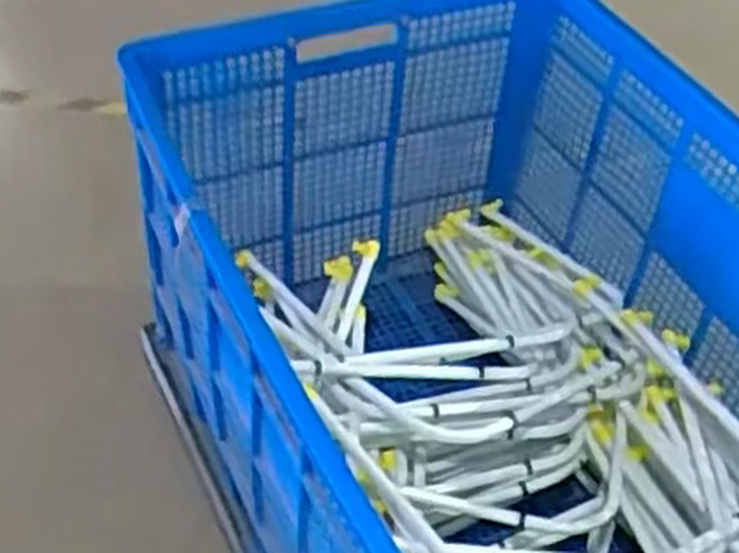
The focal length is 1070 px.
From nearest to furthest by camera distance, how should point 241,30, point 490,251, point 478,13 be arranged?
1. point 241,30
2. point 478,13
3. point 490,251

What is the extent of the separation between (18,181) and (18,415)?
478 millimetres

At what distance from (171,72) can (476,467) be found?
2.263 feet

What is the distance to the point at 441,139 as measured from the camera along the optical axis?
5.777ft

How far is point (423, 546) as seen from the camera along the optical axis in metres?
1.21

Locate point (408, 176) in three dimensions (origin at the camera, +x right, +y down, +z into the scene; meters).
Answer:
(0.062, -0.164, 1.799)

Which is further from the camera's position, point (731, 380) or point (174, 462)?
point (174, 462)

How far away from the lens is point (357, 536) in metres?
0.98

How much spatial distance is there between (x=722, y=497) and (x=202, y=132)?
0.87 m

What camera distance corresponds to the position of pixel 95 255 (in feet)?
6.68

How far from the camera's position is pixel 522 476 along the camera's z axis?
4.707 feet

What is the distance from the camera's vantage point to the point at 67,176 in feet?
6.96

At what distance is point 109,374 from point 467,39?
85.7cm

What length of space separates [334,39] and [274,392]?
600 millimetres

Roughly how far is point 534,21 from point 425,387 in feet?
1.85

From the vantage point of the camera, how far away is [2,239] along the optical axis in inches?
83.39

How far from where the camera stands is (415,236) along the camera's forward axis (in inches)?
74.41

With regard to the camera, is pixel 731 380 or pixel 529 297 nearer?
pixel 731 380

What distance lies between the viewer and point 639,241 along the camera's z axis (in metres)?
1.65

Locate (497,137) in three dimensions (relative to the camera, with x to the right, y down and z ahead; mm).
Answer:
(209, -226, 1793)

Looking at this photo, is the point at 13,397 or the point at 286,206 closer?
the point at 286,206

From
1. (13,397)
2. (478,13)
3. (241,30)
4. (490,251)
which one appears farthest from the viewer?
(13,397)

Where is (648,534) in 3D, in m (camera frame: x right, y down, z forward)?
(0.364, 0.338, 1.397)
